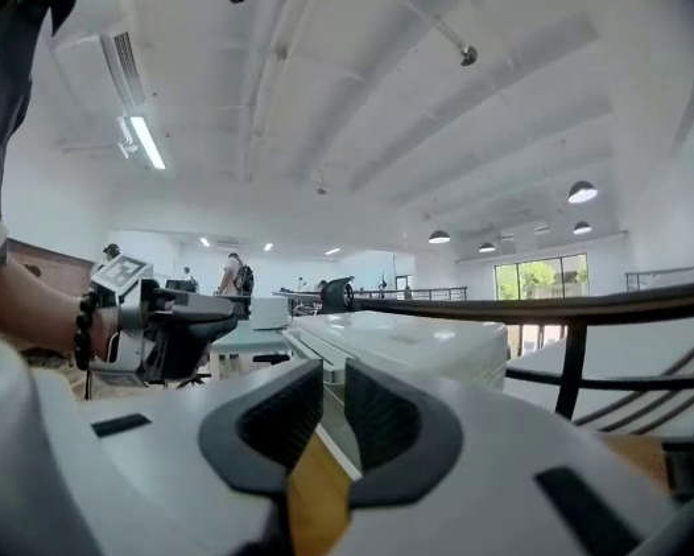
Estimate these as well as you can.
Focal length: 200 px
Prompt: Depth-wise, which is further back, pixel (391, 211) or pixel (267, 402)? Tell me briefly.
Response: Looks like pixel (391, 211).

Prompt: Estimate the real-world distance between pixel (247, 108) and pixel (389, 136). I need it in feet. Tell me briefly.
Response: It's about 7.4 ft.

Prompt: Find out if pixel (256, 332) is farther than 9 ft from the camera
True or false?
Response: false

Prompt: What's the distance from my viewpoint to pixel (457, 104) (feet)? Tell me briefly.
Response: The depth is 6.9 ft.

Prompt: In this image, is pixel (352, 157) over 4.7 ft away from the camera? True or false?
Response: true

